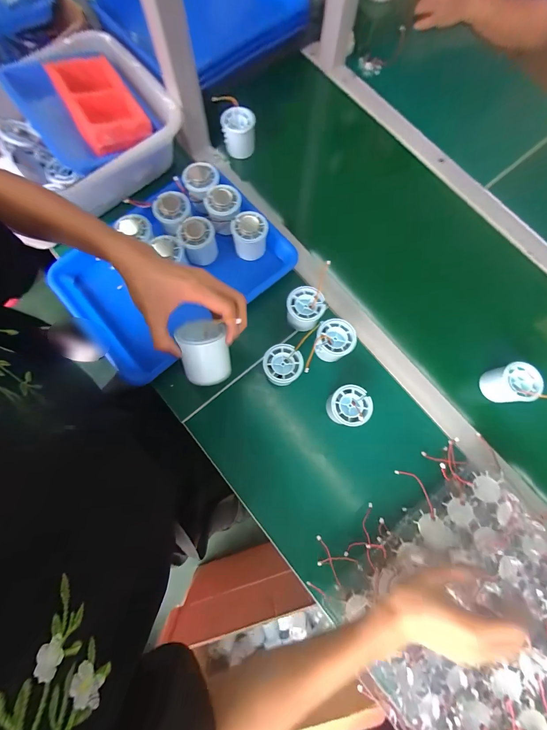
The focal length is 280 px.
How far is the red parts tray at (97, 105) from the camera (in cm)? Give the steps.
Edges: (68, 59), (128, 149)
Real size ~ 16.9 cm
Size in pixels = sqrt((128 - 68)**2 + (149 - 59)**2) = 108 px
Distance from the camera = focal length * real size / size in pixels = 280 * 16.9 / 108 = 43.8 cm
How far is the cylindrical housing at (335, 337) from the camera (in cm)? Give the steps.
Edges: (334, 318), (334, 362)
Real size ~ 6.7 cm
Size in pixels = 362 - 318 = 44 px
Distance from the camera = focal length * real size / size in pixels = 280 * 6.7 / 44 = 42.6 cm
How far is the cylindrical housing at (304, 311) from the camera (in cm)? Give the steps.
Edges: (305, 285), (305, 331)
Real size ~ 7.2 cm
Size in pixels = 331 - 285 = 46 px
Distance from the camera = focal length * real size / size in pixels = 280 * 7.2 / 46 = 43.8 cm
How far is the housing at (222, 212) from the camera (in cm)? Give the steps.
Edges: (224, 184), (224, 235)
Real size ~ 8.4 cm
Size in pixels = 235 - 184 = 51 px
Distance from the camera = focal length * real size / size in pixels = 280 * 8.4 / 51 = 46.1 cm
